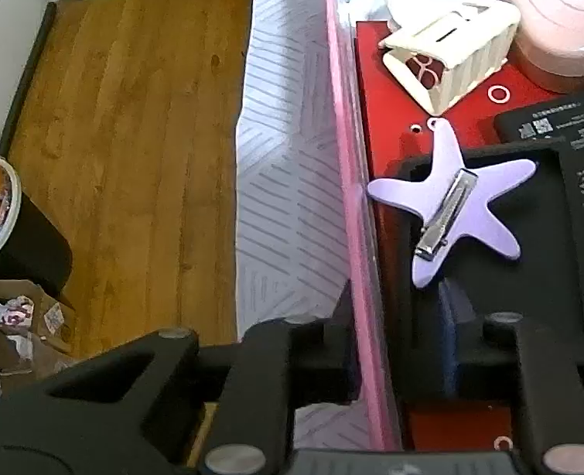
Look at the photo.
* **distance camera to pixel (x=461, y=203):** 16.8 centimeters
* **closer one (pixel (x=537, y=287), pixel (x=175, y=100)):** pixel (x=537, y=287)
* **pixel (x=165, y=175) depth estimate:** 114.9 centimeters
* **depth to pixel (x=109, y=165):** 120.4 centimeters
